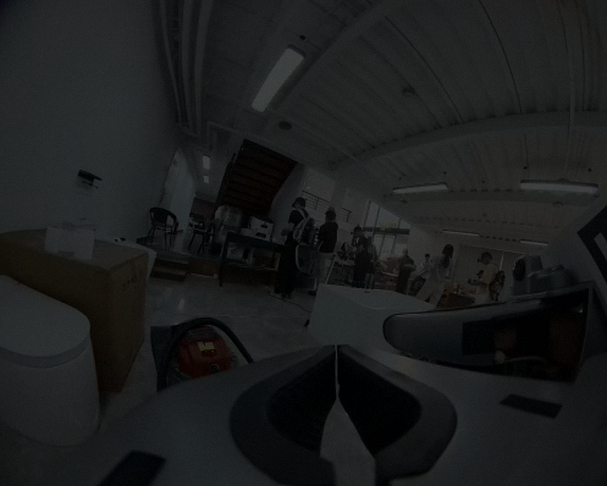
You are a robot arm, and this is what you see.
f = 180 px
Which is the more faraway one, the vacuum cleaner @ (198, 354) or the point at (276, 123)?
point at (276, 123)
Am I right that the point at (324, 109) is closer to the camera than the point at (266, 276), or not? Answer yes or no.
Yes.
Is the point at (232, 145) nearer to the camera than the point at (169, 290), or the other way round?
point at (169, 290)
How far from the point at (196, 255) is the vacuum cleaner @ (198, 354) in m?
3.03
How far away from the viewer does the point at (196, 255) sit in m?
3.23
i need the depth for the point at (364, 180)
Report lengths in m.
4.24
